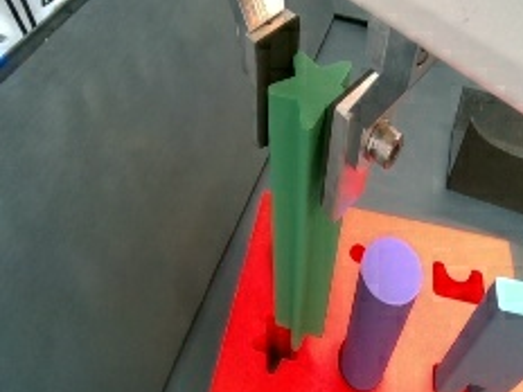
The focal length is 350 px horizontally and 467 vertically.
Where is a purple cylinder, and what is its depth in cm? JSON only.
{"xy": [388, 280], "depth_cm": 18.6}
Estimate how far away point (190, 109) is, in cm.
36.5
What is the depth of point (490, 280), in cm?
29.8
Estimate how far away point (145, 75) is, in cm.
33.6
